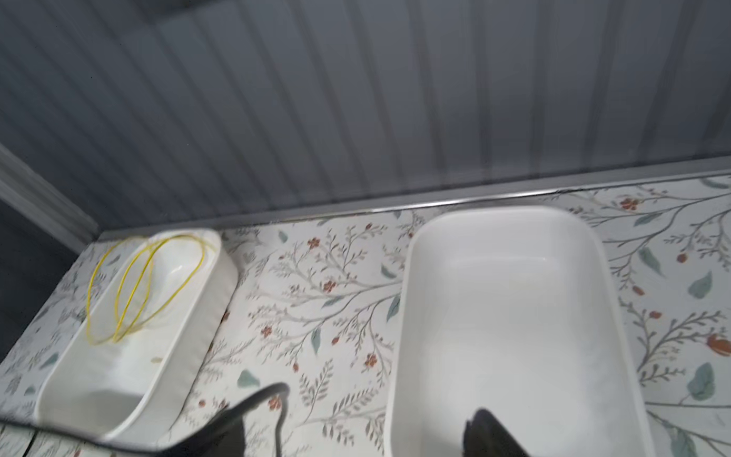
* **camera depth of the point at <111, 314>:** 456 millimeters.
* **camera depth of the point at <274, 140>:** 485 millimeters.
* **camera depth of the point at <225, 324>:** 448 millimeters.
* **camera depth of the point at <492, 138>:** 432 millimeters.
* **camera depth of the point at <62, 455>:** 402 millimeters.
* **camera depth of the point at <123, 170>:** 575 millimeters.
